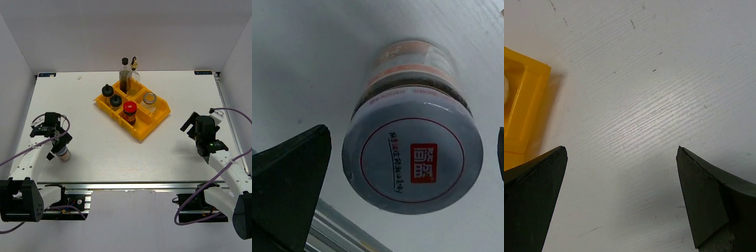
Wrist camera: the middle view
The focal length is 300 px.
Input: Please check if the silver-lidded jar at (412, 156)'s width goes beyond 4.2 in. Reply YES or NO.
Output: NO
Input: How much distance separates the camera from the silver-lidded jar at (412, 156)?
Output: 12.6 cm
